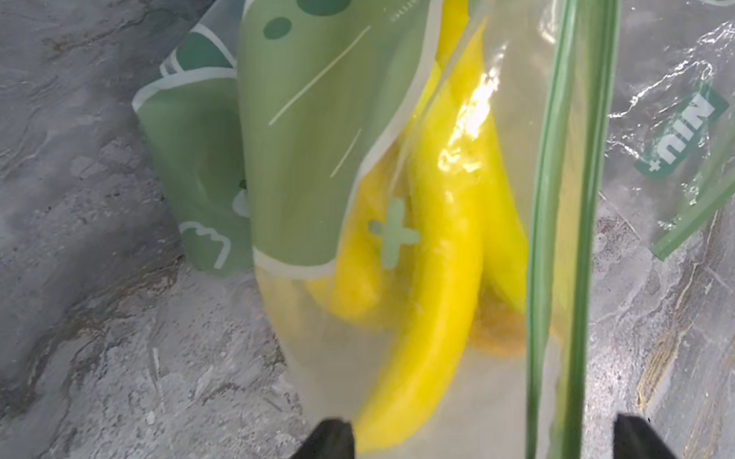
Question: If I'm looking through this camera, how far away is the spot at 652,161, in centimetres? Tell me briefly.
Answer: Looks like 28.0 centimeters.

Question: Which sits in front relative to the camera, the spot at 308,2 or the spot at 657,319? Answer in a sentence.
Answer: The spot at 308,2 is closer.

Question: For the log: distance between the spot at 727,13 and the spot at 308,2, in centimetres? Tell me briefly.
Answer: Roughly 23.1 centimeters.

Question: Which one is more distant from the lens: the spot at 727,13 or the spot at 40,101? Answer in a sentence.
Answer: The spot at 40,101 is deeper.

